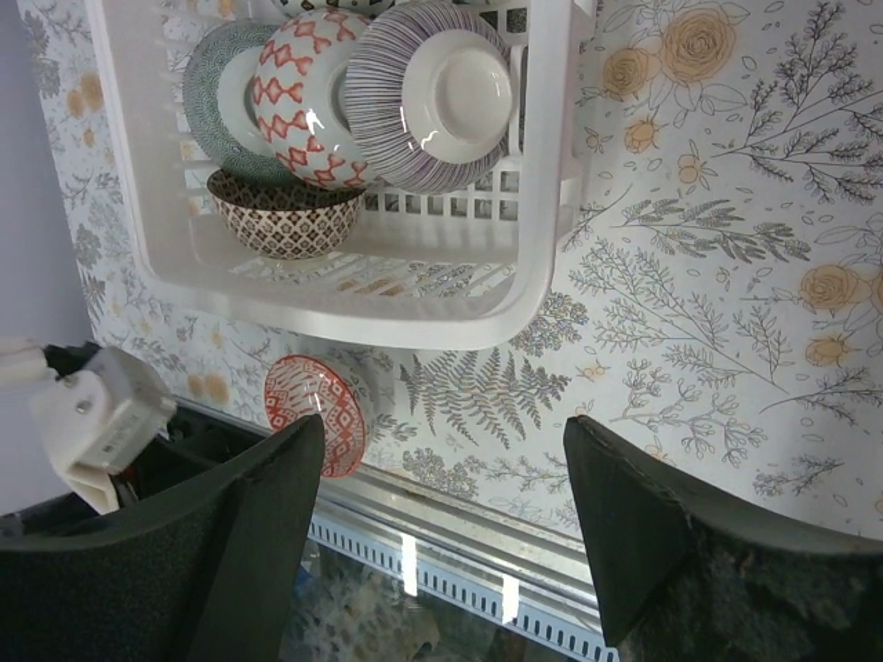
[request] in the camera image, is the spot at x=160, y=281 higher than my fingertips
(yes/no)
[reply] Yes.
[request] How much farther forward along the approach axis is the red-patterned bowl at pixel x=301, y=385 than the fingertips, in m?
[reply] I'd say 0.222 m.
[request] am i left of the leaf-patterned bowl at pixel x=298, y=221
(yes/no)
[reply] no
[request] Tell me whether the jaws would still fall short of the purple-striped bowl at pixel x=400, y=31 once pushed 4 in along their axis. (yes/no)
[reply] yes
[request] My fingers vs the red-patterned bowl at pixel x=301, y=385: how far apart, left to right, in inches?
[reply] 5.6 in left or so.
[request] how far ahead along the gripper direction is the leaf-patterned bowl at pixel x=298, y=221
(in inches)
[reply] 8.3 in in the pointing direction.
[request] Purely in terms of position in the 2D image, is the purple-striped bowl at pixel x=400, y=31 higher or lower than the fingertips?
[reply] In the 2D image, the purple-striped bowl at pixel x=400, y=31 appears higher than the fingertips.
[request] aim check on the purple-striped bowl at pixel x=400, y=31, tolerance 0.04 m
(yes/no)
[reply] yes
